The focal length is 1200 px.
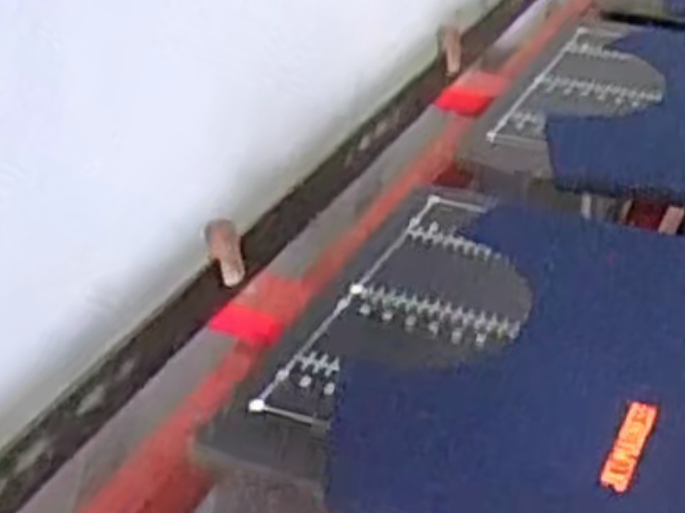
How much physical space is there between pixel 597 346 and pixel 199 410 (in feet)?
1.10

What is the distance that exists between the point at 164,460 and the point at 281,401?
9.5 cm

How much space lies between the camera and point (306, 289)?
1.08 m

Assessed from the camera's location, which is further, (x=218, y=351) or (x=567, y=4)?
(x=567, y=4)

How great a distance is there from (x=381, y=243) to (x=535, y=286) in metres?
0.14

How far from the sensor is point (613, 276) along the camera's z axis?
1.08 m

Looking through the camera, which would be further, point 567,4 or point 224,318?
point 567,4

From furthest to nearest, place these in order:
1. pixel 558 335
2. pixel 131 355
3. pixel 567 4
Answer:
1. pixel 567 4
2. pixel 558 335
3. pixel 131 355

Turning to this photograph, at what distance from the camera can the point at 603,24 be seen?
1529 millimetres

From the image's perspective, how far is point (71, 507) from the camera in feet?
2.88

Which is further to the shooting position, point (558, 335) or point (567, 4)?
point (567, 4)

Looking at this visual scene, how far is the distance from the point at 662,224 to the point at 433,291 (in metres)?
0.26

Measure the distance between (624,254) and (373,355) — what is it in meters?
0.27

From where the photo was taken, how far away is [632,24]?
1530 millimetres

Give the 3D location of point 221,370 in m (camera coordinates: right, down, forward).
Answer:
(-0.093, 0.088, 0.978)

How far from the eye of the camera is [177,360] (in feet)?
3.15

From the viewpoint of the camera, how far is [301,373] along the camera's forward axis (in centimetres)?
93.8

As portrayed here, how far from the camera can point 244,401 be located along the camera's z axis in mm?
911

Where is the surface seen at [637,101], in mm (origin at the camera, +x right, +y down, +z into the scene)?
(336, -177, 1335)

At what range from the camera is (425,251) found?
1.08 meters

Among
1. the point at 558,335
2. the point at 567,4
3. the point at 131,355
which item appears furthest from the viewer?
the point at 567,4

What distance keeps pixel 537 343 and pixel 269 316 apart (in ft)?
0.75

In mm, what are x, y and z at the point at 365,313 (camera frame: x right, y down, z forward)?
(21, 47, 1023)
